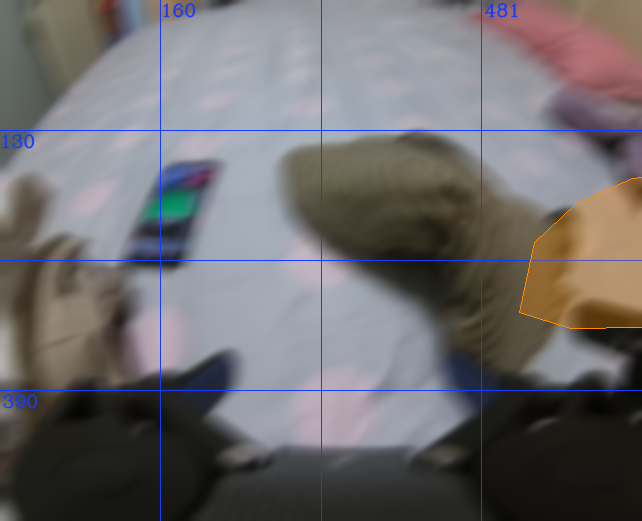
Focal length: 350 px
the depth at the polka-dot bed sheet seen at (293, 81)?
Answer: Maybe 0.583 m.
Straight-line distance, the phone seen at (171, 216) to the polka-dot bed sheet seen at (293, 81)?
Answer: Roughly 0.377 m.
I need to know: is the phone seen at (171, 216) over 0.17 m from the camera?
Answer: Yep.
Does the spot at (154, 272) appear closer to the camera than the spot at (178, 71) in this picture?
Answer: Yep.
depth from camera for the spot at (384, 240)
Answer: About 0.281 m.
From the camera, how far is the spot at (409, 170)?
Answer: About 0.244 m.
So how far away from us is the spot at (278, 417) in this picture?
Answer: The depth is 0.257 m.
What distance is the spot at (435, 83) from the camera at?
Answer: Looks like 0.593 m.
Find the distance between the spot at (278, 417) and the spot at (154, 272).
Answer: The distance is about 0.197 m.
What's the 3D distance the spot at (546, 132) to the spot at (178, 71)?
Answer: About 0.799 m apart.
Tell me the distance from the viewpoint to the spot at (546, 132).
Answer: The depth is 0.506 m.
